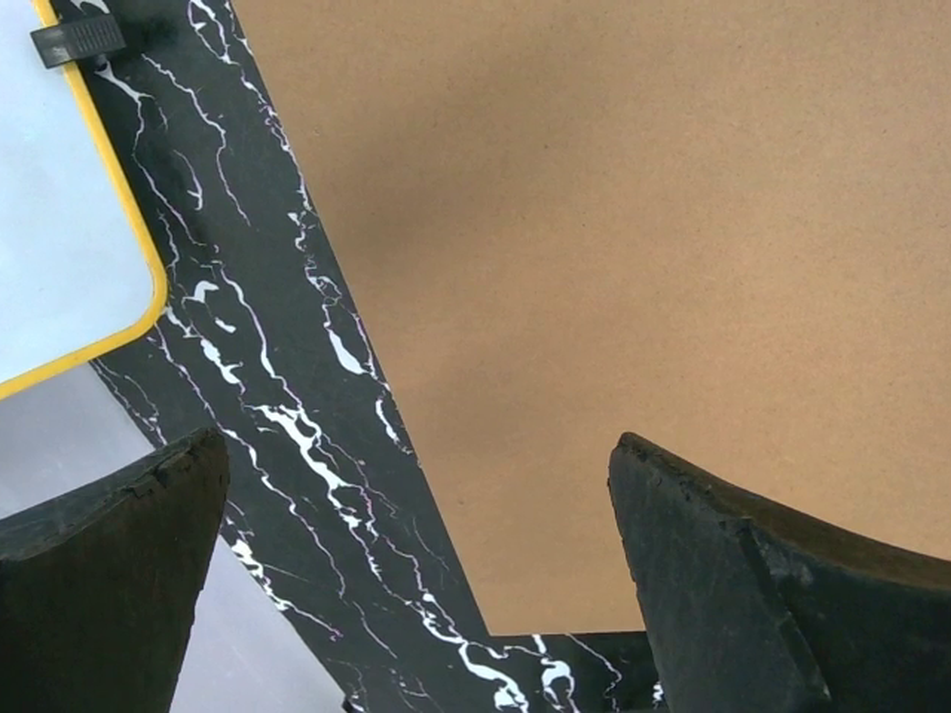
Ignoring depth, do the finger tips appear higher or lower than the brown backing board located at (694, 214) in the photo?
lower
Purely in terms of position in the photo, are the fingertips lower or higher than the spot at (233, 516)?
higher
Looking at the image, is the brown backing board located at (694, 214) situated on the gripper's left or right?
right
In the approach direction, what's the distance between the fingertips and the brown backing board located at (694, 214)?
0.12 m
